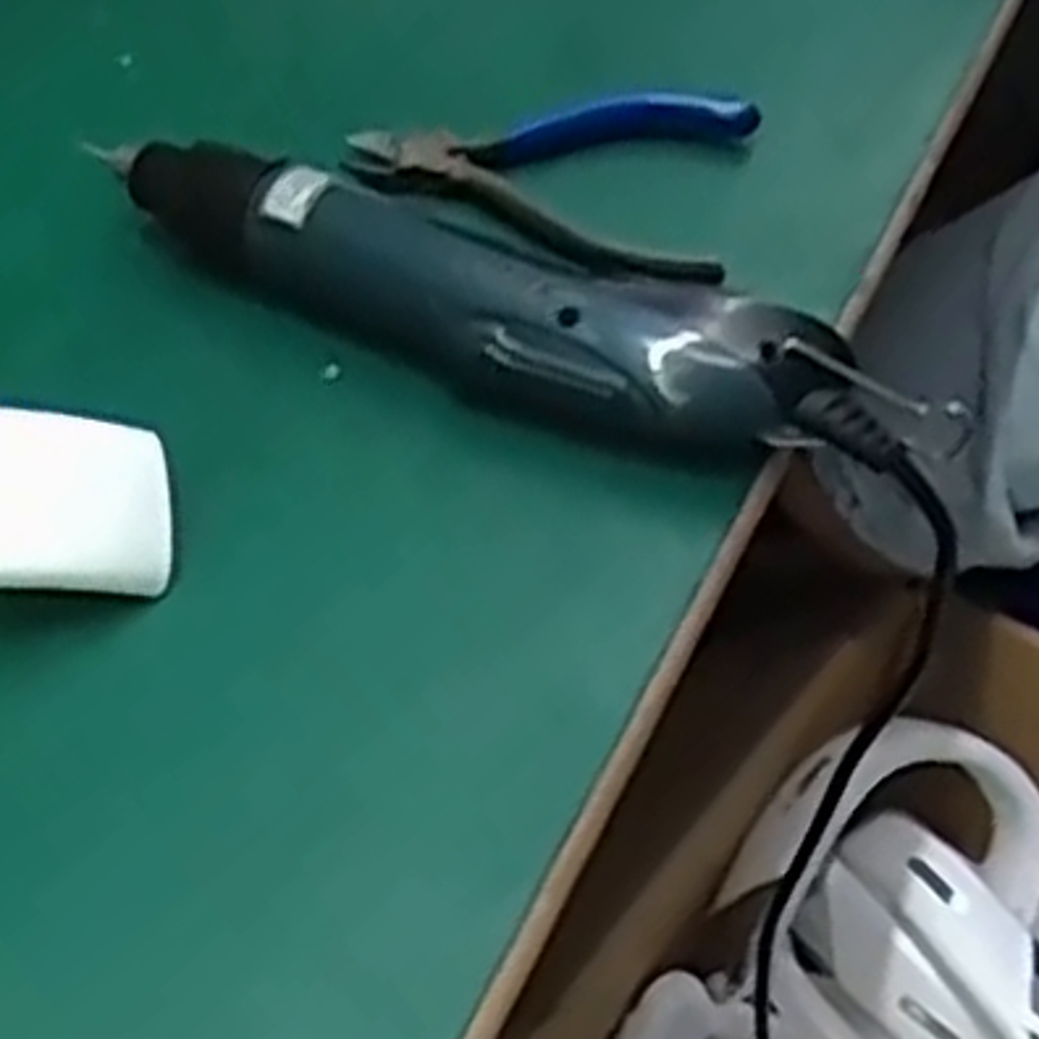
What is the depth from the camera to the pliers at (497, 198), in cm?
51.8
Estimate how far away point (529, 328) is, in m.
0.436
